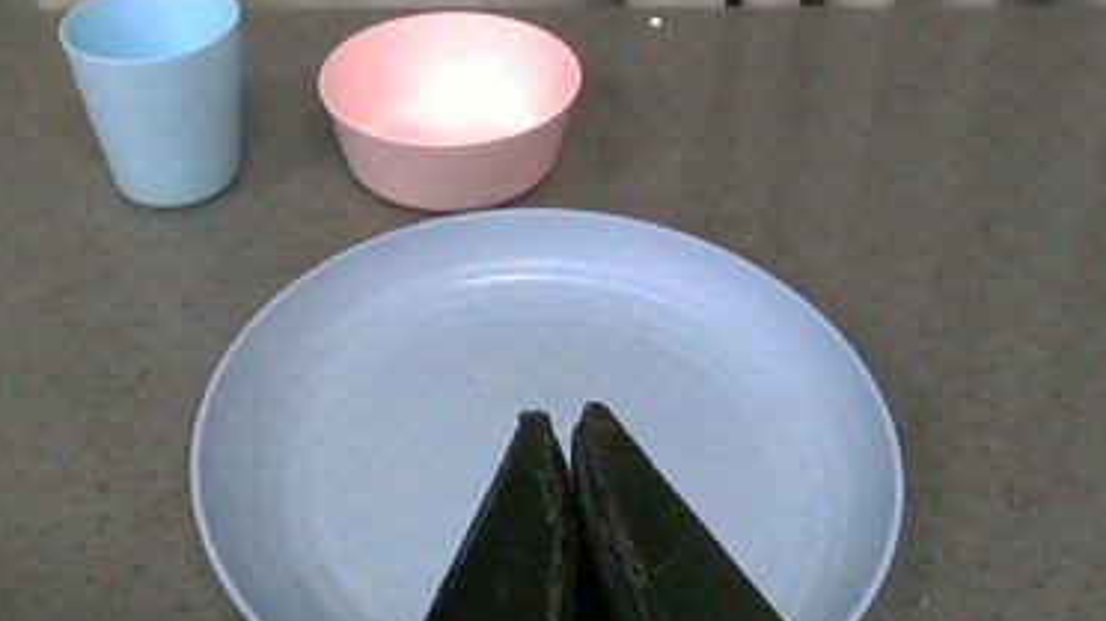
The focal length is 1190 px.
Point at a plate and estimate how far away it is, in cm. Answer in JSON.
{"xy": [358, 414], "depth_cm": 41.3}
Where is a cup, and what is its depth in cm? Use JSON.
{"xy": [141, 108], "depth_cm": 49.0}
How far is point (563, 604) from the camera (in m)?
0.075
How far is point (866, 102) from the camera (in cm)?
60.3
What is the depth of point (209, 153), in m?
0.519
